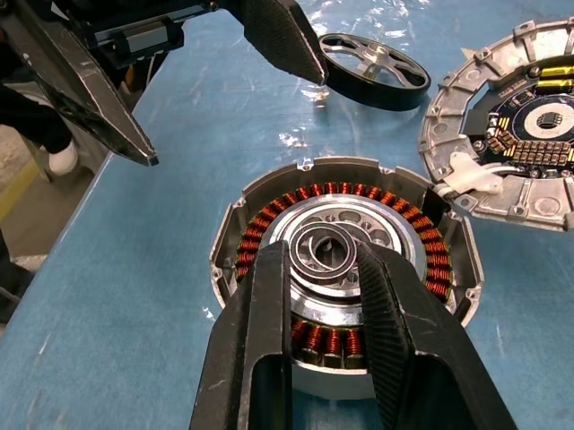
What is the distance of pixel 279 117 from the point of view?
0.24 metres

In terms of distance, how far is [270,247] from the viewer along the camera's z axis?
92 mm

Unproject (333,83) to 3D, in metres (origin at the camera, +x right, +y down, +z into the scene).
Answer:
(0.033, -0.086, 0.224)

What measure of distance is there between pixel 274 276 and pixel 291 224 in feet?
0.20

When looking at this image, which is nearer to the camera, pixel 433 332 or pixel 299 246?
pixel 433 332

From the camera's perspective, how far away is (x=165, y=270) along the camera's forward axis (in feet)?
0.55

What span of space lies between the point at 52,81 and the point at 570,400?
0.642ft

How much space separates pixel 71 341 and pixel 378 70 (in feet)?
0.77

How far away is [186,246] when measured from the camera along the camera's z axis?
0.17 m

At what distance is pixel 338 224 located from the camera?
135 mm

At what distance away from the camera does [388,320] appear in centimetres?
6.9

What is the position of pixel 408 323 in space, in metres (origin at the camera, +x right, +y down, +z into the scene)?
(0.023, 0.019, 0.064)

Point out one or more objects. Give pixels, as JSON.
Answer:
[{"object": "small metal ring", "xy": [320, 250]}]

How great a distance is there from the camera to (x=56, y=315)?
156 millimetres

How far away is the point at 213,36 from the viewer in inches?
14.00

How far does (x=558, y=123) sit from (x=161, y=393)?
177mm

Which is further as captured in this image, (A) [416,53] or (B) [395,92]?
(A) [416,53]

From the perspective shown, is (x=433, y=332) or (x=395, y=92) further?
(x=395, y=92)
